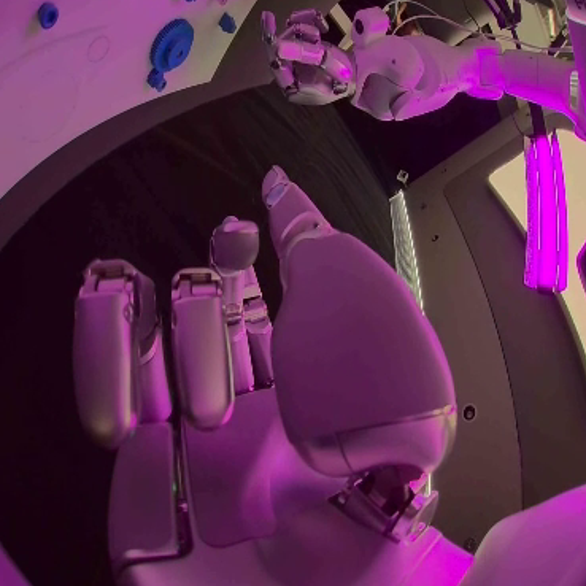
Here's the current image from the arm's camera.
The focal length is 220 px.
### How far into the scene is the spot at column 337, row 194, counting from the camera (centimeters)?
164.2 cm

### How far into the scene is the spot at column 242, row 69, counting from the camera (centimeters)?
38.3 cm

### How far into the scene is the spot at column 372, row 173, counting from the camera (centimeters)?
258.6 cm

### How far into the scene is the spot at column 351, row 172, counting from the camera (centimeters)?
201.3 cm

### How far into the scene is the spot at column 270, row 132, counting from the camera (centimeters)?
117.4 cm

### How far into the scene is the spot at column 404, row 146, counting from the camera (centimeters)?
237.9 cm

